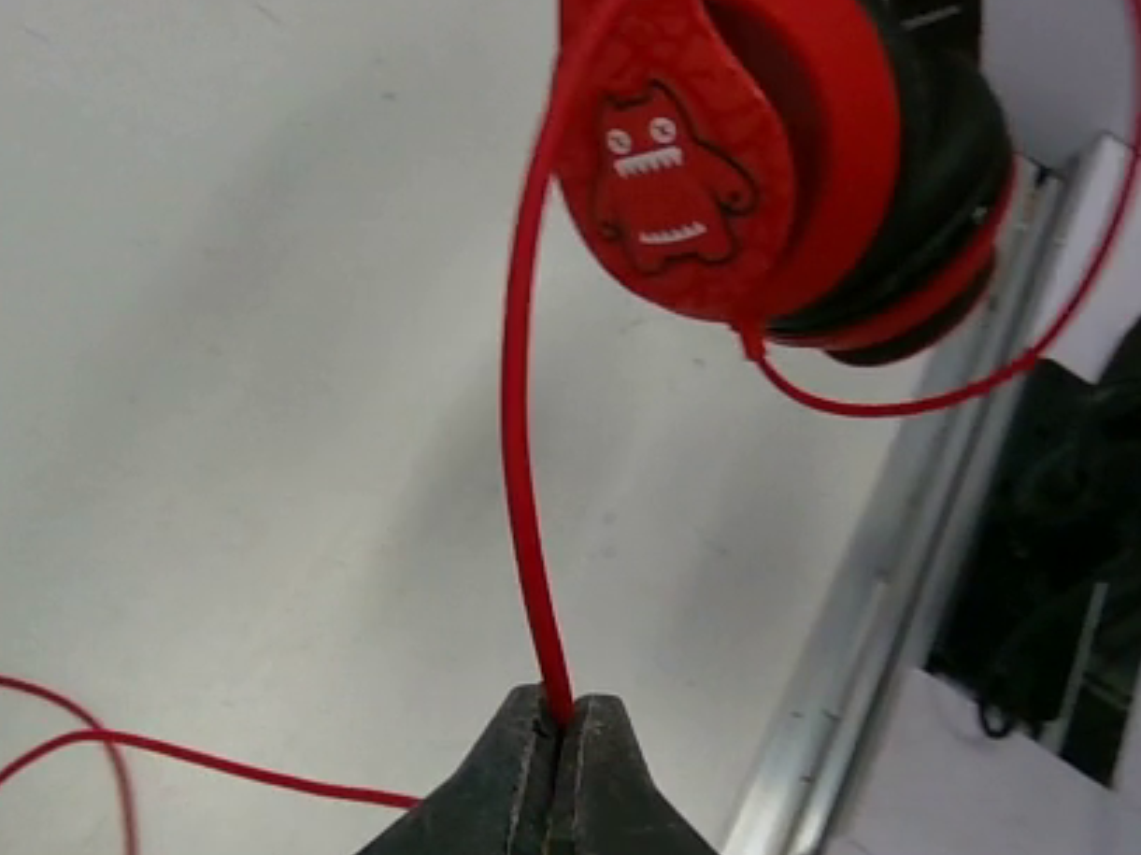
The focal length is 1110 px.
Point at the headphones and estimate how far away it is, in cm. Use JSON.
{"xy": [783, 169], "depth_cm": 22.6}
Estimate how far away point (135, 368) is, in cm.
44.6
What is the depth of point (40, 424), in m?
0.43
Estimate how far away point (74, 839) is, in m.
0.38
